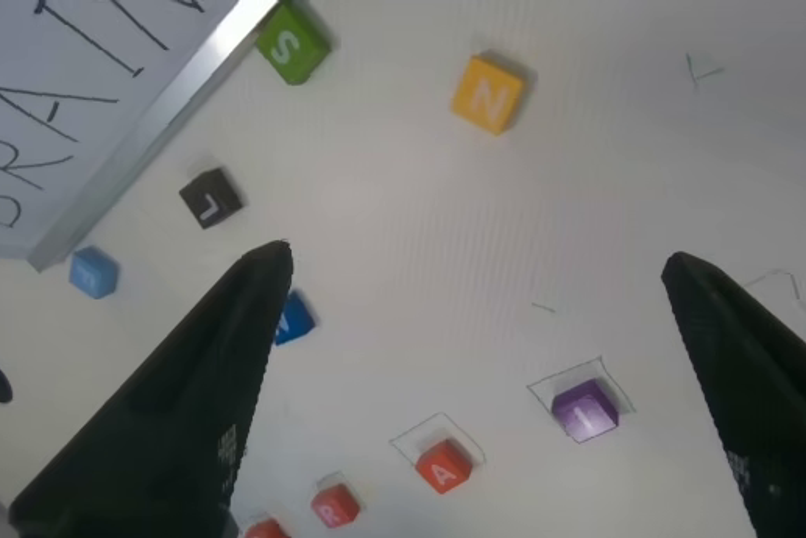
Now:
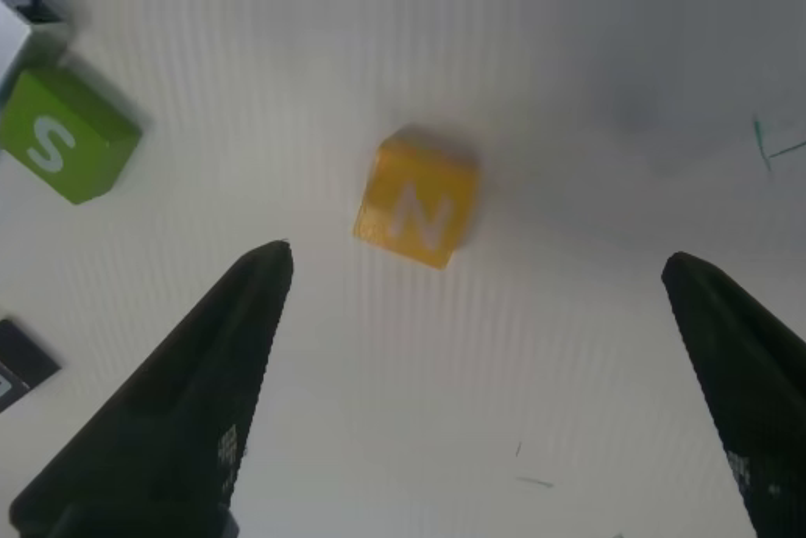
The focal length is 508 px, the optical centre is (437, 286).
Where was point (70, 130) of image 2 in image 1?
[298, 39]
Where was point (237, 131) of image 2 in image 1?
[388, 49]
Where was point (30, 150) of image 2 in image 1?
[272, 49]
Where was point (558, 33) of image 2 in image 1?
out of view
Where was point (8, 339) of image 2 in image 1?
[220, 179]
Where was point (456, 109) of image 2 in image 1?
[516, 41]
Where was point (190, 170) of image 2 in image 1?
[356, 72]
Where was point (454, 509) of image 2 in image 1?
[487, 329]
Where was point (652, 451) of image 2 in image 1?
[623, 286]
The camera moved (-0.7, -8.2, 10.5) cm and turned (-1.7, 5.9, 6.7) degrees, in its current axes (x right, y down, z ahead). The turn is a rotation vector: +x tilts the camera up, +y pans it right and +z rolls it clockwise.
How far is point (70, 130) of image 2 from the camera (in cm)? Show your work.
In image 1: (298, 39)
Lens distortion: small
Without the rotation = (298, 39) rotated by (1.7, -5.9, -6.7) degrees = (207, 32)
Disparity in x = 207 - 70 = 137 px
Pixels from centre = 207 - 437 = -230 px
Depth = (focal length · move right - pixels from centre · move ahead) / disparity = (508 · (-0.7) - (-230) · 10.5) / 137 = (-355.6 - (-2415)) / 137 = 2059.4 / 137 = 15.0 cm
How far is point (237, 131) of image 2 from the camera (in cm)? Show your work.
In image 1: (388, 49)
Lens distortion: small
Without the rotation = (388, 49) rotated by (1.7, -5.9, -6.7) degrees = (304, 37)
Disparity in y = 37 - 131 = -94 px
Pixels from centre = 37 - 286 = -249 px
Depth = (focal length · move down - pixels from centre · move ahead) / disparity = (508 · (-8.2) - (-249) · 10.5) / (-94) = (-4165.6 - (-2614.5)) / (-94) = -1551.1 / (-94) = 16.5 cm
